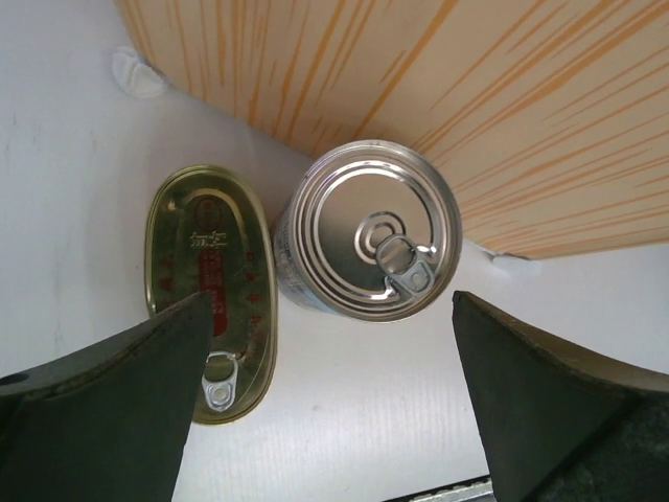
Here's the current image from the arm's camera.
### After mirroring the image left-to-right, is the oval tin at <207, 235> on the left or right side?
right

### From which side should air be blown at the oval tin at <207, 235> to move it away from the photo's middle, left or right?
right

